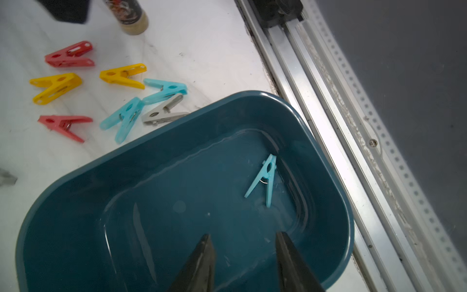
For avoiding the yellow clothespin at pixel <60, 83>, which lateral direction is correct for the gripper?
A: left
B: right
B
If the gripper moves right, does it get farther from the grey plastic clothespin at pixel <161, 114>?
A: No
B: Yes
B
